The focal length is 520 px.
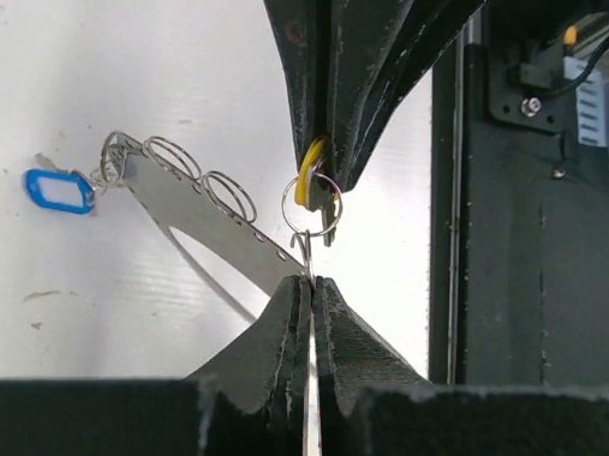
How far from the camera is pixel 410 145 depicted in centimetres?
36.4

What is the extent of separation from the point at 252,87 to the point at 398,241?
140 millimetres

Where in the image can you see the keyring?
(226, 193)

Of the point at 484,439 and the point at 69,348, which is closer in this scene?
the point at 484,439

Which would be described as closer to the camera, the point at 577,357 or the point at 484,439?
the point at 484,439

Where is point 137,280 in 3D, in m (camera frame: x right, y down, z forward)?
(-0.095, 0.030, 0.300)

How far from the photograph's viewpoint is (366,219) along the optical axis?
345 mm

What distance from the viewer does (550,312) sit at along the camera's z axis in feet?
1.229

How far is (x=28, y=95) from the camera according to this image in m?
0.302

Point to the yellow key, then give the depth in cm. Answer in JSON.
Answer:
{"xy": [312, 160], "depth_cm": 14.8}

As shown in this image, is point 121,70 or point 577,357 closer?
point 121,70

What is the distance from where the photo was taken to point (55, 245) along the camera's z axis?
29.2 cm

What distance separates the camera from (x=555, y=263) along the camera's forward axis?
0.384 metres

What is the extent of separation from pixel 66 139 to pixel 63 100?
24 mm

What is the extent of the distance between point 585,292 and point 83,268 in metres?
0.350

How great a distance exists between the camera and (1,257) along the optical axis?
283 mm

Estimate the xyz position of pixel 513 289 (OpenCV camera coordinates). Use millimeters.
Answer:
(151, 45, 371)

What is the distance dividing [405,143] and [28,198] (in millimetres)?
239

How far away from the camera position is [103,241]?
0.299m

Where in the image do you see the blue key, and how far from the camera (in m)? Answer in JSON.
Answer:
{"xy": [31, 189], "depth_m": 0.292}
